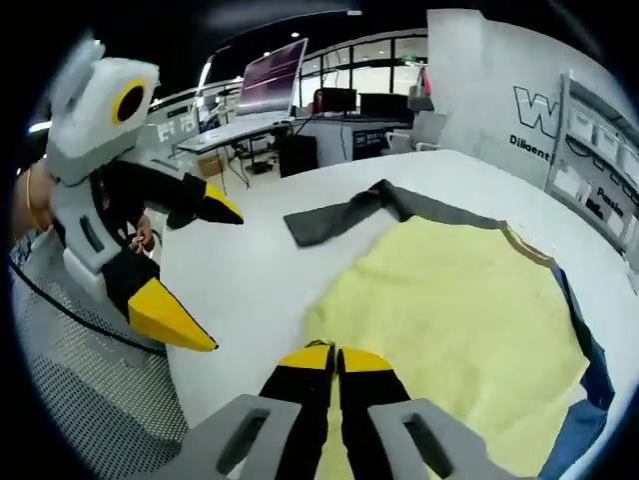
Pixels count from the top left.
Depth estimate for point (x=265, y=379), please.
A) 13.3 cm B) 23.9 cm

A

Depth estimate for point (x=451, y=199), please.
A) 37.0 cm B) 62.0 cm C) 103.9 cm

A

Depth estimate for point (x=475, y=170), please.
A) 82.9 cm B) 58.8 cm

B

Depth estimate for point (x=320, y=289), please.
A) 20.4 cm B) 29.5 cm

A

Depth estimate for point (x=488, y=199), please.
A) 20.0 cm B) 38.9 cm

B

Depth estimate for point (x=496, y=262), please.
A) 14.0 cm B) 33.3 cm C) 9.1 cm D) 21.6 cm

D

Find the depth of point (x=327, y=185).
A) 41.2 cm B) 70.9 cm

A

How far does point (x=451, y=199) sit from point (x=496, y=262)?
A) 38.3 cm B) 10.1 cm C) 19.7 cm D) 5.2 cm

C

